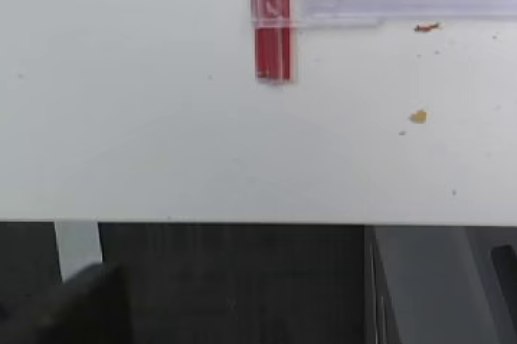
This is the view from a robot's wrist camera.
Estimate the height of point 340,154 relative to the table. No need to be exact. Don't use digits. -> Zero centimetres.
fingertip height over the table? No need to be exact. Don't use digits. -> Ten centimetres.
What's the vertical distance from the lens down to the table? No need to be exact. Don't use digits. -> Twenty centimetres.
